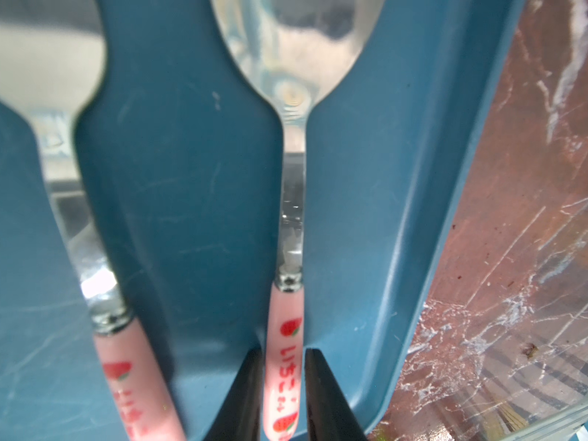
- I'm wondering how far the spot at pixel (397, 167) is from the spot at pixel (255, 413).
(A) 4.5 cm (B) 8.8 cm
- B
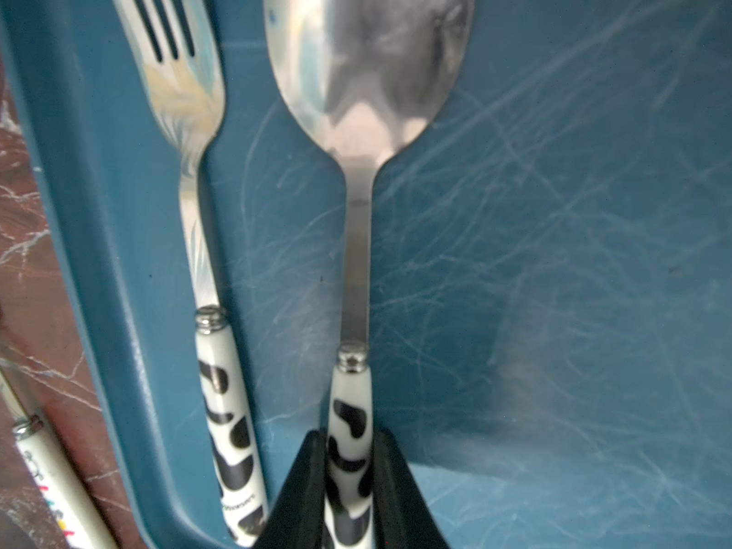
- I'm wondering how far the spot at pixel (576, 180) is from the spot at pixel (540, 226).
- 1.1 cm.
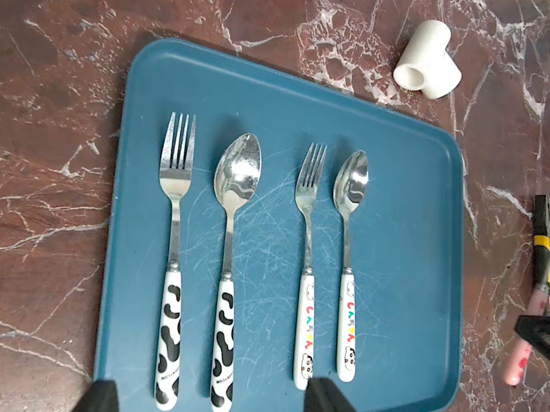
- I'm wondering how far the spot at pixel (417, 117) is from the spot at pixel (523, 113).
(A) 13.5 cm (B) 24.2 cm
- B
